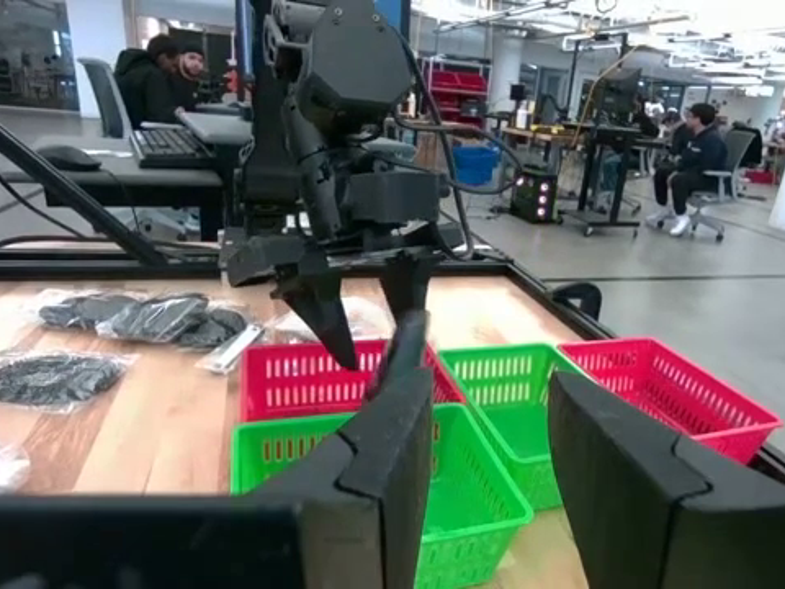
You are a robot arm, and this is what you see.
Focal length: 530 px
please estimate depth for the green tray at x=478, y=509
In inches, please. Answer in JSON. Answer: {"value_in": 13.3}
gripper cam: up or down to line up with the green tray at x=478, y=509? Answer in JSON. Answer: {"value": "down"}
